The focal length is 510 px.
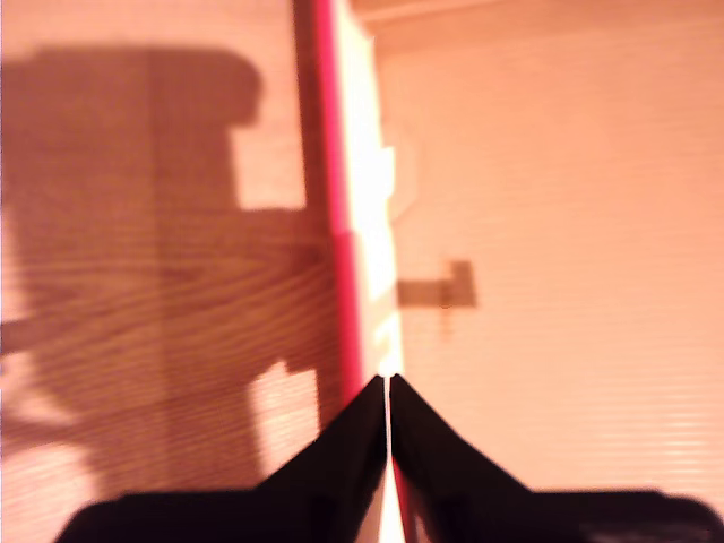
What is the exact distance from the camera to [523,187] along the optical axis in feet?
0.851

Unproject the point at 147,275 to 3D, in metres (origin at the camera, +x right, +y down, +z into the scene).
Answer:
(-0.093, -0.003, 0.209)

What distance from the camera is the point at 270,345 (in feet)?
0.734

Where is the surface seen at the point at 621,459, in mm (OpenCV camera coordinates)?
(120, 87, 251)

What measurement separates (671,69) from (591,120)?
0.150ft

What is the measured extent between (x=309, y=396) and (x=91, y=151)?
135mm

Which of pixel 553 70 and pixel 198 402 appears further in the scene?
pixel 553 70

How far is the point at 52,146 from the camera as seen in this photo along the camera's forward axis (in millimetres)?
201

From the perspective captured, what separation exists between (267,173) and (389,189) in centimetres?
5.7

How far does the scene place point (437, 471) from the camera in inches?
3.31

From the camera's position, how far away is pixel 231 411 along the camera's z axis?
0.713 feet

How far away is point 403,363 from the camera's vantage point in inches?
9.49

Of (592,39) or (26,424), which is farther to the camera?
(592,39)

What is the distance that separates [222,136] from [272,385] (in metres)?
0.110

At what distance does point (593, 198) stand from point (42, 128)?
249 millimetres

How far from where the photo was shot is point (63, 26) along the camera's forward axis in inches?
8.07

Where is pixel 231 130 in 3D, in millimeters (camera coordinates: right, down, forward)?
(-62, -66, 223)

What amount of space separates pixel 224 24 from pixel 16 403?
0.577 feet

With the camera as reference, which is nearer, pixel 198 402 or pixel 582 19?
pixel 198 402

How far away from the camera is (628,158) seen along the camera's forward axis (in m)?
0.261

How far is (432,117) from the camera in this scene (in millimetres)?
251
